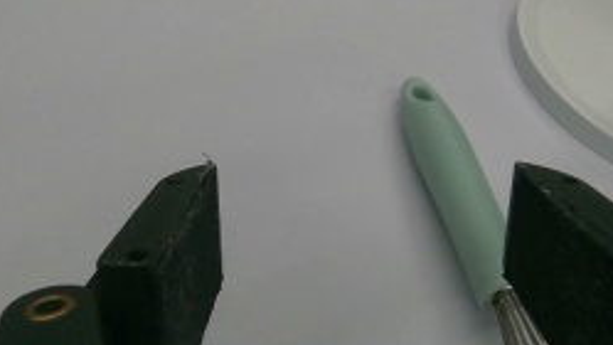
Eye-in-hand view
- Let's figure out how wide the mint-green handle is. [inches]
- 0.9 inches.
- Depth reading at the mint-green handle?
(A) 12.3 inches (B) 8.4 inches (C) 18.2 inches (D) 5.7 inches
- B
